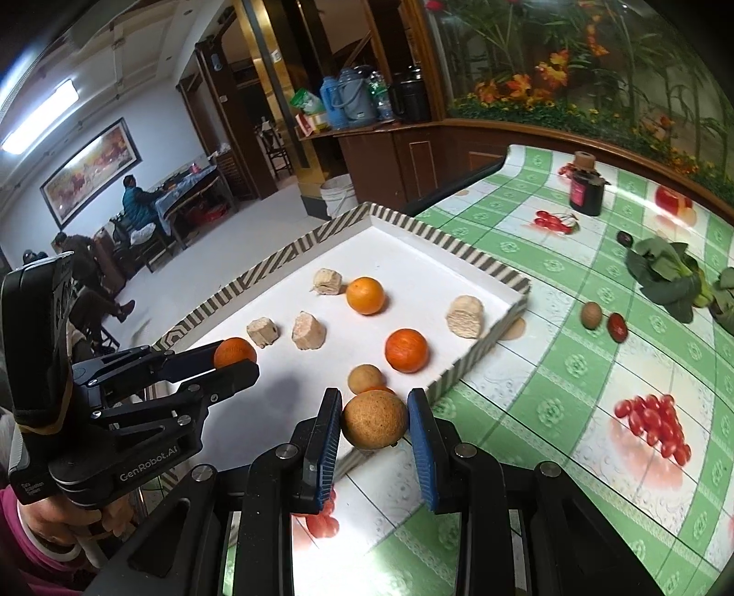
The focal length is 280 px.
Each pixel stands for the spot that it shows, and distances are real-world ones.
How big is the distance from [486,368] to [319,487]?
0.170 metres

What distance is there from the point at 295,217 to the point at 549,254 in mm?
2526

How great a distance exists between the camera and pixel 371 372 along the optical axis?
0.199m

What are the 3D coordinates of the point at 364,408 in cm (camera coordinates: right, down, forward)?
(-0.2, 3.3, 10.9)

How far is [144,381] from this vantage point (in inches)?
5.77

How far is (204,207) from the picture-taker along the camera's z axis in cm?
316.2

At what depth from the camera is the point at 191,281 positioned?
2226mm

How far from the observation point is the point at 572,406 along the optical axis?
6.33 inches

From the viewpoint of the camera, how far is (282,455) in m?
0.076

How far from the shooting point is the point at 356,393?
19.9 cm

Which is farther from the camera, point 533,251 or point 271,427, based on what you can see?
point 533,251

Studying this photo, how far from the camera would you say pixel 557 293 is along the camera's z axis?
23.1cm

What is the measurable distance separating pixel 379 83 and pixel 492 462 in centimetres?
172.4

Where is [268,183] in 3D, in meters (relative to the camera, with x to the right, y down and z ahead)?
(-1.348, -1.917, 3.271)

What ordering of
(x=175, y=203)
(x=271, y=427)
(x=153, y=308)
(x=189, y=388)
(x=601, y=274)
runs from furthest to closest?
1. (x=175, y=203)
2. (x=153, y=308)
3. (x=601, y=274)
4. (x=271, y=427)
5. (x=189, y=388)

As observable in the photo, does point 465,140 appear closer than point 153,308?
Yes

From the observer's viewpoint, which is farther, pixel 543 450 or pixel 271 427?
pixel 271 427

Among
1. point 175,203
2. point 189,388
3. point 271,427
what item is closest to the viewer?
point 189,388

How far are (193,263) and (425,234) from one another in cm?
297.6

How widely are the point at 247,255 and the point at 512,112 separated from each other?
214.7cm

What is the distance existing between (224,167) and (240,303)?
12.920 ft

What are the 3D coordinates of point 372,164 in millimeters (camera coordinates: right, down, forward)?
(19, -882, 1362)

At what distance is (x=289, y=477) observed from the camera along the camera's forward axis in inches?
2.80
